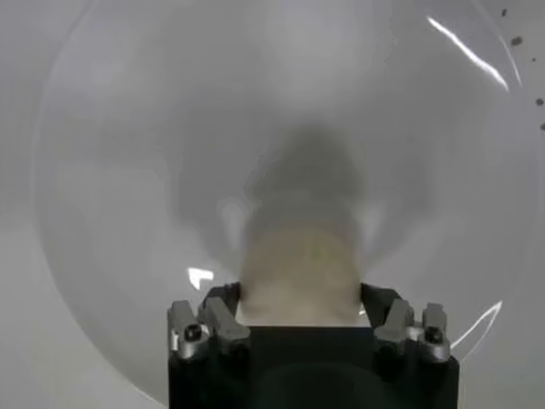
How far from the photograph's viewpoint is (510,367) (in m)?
0.255

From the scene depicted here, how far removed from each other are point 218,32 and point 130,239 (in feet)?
0.483

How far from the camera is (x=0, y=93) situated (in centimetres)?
24.1

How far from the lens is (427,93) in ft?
0.805

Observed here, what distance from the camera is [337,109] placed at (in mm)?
246

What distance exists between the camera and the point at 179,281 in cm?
24.6

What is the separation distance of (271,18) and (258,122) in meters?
0.069

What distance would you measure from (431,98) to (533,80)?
7.8cm

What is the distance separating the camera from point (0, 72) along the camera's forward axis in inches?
9.48

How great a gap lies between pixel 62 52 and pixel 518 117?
29.5 centimetres

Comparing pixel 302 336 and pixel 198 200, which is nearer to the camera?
pixel 302 336

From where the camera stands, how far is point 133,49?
232 millimetres

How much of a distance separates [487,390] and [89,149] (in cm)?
32.1

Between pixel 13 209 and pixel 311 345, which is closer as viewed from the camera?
pixel 311 345

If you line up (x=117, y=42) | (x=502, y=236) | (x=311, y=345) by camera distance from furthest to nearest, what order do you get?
(x=502, y=236) → (x=117, y=42) → (x=311, y=345)

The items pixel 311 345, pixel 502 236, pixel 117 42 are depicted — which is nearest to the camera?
pixel 311 345

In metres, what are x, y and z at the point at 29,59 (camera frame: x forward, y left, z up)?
(0.241, 0.159, 0.095)

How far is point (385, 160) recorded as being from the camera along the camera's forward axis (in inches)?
9.77

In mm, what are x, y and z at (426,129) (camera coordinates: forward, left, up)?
(247, -107, 52)

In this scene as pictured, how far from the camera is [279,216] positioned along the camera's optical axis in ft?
0.805

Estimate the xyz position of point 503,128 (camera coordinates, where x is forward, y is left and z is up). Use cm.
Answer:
(24.2, -15.8, 5.2)

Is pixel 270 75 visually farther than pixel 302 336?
Yes

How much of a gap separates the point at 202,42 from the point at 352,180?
0.441ft
